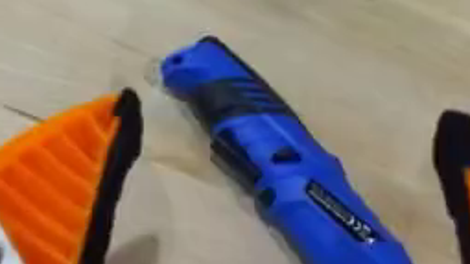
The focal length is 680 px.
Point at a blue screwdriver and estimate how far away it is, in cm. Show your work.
Location: (297, 196)
Endpoints: (276, 230), (345, 176)
Span in pixels = √((345 − 276)² + (230 − 176)²) = 88 px
Physical span ≈ 4.9 cm
Depth = focal length × physical span / span in pixels = 680 × 4.9 / 88 = 37.9 cm
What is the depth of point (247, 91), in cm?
38.7
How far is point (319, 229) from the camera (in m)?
0.361
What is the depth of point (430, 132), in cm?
45.4
